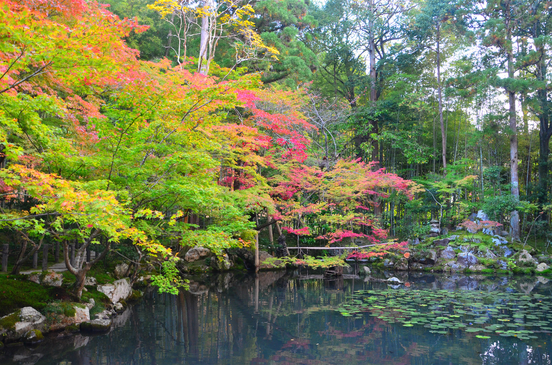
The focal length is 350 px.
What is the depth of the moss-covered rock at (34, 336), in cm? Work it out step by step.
Opposite edges: (22, 338), (43, 338)
Physical size ≈ 31.8 cm
Apparent size = 43 - 22 = 21 px
Distance = focal length * physical size / apparent size = 350 * 31.8 / 21 = 530.0 cm
